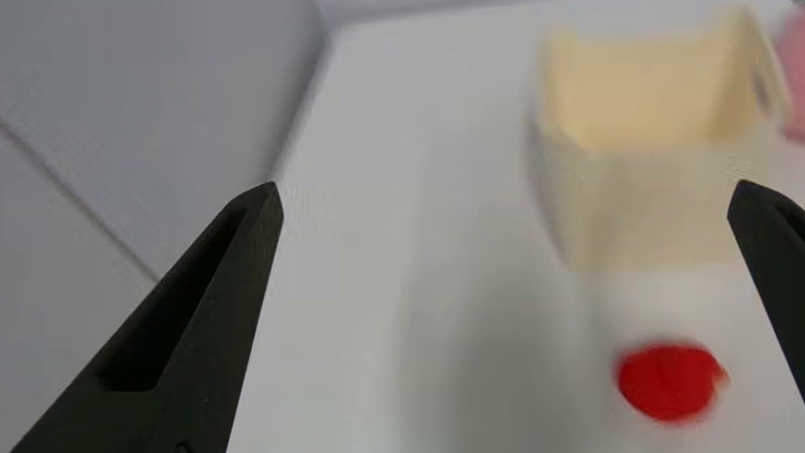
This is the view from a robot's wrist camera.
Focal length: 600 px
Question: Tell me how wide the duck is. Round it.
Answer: 0.05 meters

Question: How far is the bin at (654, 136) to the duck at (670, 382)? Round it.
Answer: 0.16 meters

